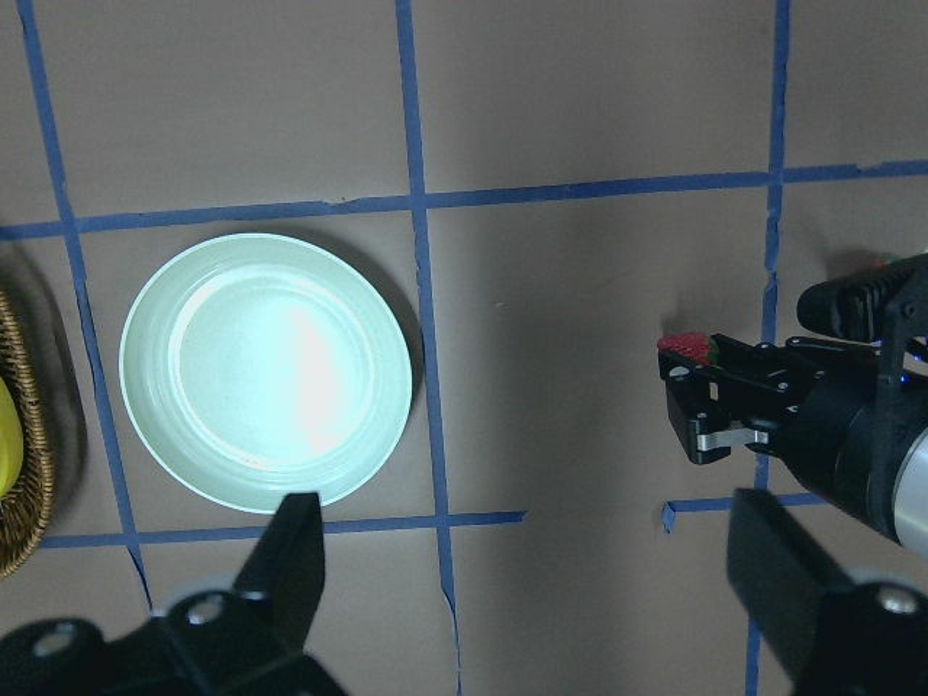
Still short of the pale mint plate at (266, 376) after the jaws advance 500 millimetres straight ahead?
no
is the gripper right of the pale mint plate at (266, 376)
yes
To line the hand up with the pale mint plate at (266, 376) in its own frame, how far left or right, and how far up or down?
left 165 millimetres; down 48 millimetres
